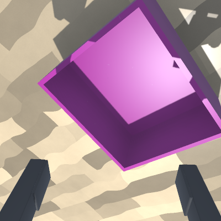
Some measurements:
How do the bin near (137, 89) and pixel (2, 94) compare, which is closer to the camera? bin near (137, 89)
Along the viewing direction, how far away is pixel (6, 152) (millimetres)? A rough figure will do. 331
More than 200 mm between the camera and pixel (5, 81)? Yep.
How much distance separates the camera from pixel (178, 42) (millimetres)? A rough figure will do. 156
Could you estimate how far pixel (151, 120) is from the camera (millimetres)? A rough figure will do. 227
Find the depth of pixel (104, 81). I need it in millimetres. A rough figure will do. 214
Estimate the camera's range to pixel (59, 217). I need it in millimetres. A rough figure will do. 417
